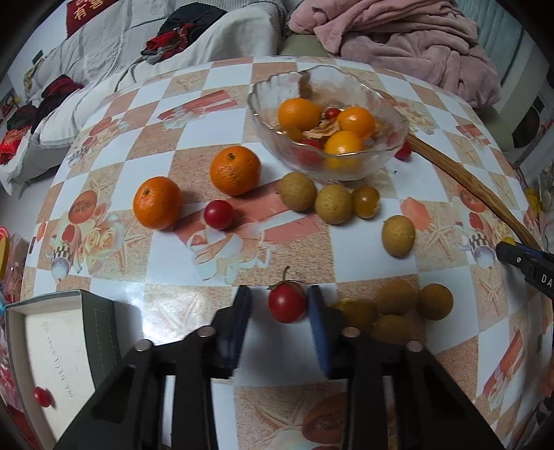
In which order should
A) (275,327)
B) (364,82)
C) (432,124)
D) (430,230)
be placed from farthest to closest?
(364,82), (432,124), (430,230), (275,327)

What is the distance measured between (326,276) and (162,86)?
1.162ft

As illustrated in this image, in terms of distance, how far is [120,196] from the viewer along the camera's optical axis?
160mm

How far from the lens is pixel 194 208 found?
15.3cm

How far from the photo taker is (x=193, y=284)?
0.13 meters

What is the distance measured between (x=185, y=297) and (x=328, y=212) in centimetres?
10.7

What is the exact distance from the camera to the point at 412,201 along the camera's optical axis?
0.511 feet

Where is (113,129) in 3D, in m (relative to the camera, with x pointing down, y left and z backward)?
(-0.154, 0.238, -0.208)

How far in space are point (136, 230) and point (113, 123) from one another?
0.733ft

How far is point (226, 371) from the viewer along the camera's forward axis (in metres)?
0.07

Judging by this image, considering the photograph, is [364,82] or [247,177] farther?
[364,82]

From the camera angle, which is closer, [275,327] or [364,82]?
[275,327]

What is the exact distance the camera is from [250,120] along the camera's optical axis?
19.4 cm

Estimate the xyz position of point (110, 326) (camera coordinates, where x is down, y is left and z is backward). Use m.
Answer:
(0.065, 0.122, -0.108)

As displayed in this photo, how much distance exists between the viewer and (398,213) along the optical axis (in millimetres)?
151

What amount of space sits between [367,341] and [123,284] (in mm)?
162

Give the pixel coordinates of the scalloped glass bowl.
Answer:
(395,137)

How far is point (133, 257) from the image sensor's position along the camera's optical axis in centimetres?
13.6
